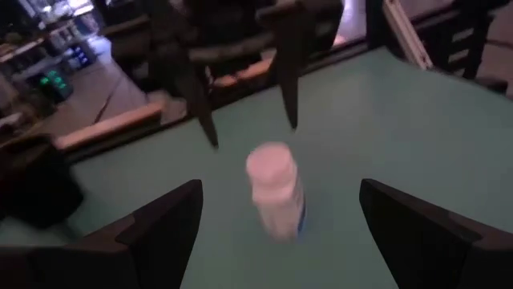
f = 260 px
Compared with the fingertips, the blue label at (301,221) sits off to the side by 31 mm right.
The along-axis distance from the fingertips to the blue label at (301,221) works out to 113 mm.
